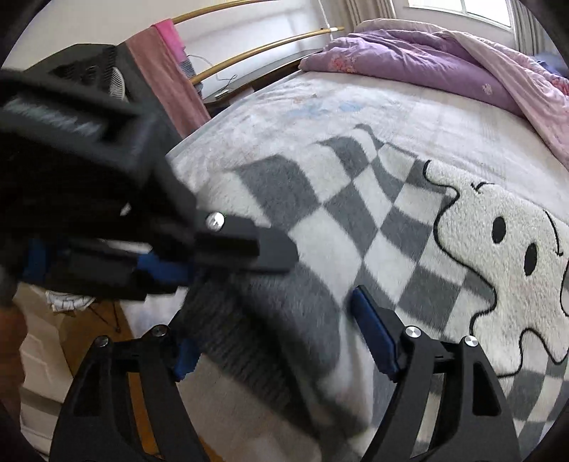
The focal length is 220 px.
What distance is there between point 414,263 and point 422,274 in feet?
0.052

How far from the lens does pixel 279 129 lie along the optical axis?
460 mm

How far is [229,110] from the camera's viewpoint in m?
0.639

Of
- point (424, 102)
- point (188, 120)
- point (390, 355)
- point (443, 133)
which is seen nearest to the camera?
point (390, 355)

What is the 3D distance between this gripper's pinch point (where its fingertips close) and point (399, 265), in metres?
0.143

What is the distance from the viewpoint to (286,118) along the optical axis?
0.488m

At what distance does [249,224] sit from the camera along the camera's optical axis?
0.322 feet

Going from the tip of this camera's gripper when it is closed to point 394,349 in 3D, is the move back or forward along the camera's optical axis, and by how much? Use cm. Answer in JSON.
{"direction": "back", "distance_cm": 5.6}

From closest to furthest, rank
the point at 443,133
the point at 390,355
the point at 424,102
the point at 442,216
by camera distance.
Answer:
the point at 390,355, the point at 442,216, the point at 443,133, the point at 424,102

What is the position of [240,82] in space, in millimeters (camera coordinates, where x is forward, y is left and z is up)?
(1366, 338, 1135)

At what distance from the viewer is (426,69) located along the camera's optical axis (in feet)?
1.372

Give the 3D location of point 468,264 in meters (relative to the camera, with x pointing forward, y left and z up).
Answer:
(0.177, -0.203, -0.037)

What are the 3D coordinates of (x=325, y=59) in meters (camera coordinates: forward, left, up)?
(0.638, -0.153, 0.656)

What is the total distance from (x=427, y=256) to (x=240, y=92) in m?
1.518

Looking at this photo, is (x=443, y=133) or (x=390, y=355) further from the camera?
(x=443, y=133)

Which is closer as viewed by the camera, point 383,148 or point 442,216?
point 442,216

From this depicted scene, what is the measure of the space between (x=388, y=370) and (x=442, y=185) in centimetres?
27.8

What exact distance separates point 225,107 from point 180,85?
1.204 ft

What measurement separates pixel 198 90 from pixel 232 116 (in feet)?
2.473

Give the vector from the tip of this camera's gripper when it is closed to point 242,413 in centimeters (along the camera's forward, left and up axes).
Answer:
(3.2, 4.4, -14.8)

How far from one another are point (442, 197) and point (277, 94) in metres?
0.602

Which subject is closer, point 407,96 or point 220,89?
point 407,96

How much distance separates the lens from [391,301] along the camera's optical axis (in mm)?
189

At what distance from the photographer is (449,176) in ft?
0.811

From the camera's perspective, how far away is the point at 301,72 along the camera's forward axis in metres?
0.742

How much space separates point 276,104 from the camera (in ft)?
1.841

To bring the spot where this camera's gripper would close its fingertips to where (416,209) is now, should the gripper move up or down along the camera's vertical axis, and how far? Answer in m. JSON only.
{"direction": "up", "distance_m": 0.064}
